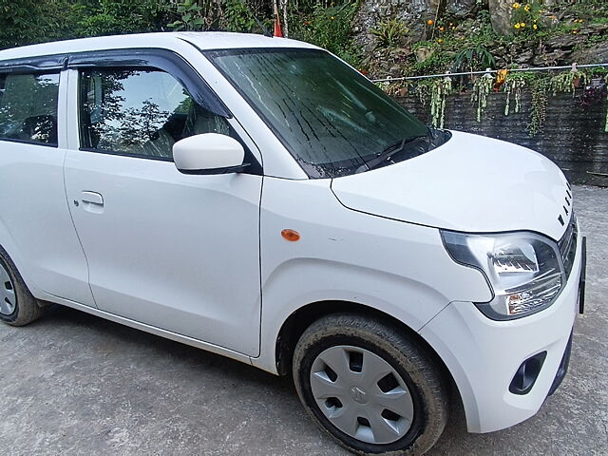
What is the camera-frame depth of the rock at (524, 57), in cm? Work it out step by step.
Edge pixels: (514, 57), (534, 57)
Actual span across the line of sight ~ 27.4 cm
Apparent span = 534 - 514 = 20 px
Focal length ~ 510 px
Distance = focal length * actual span / apparent span = 510 * 27.4 / 20 = 698.7 cm
